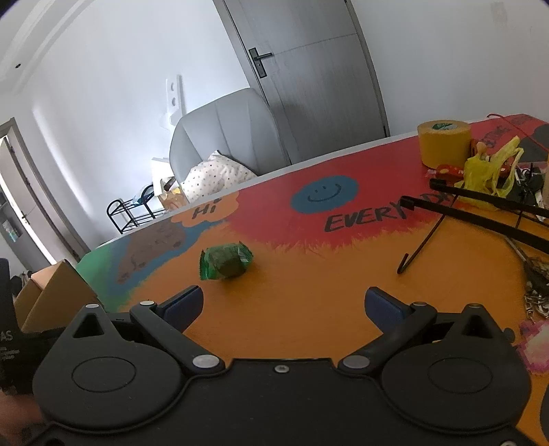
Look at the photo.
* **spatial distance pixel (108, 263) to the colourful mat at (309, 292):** 44.4 cm.
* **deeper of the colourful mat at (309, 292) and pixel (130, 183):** Pixel (130, 183).
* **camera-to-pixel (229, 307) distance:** 23.8 cm.
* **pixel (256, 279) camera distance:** 25.8 cm.
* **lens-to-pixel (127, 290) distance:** 33.1 cm.
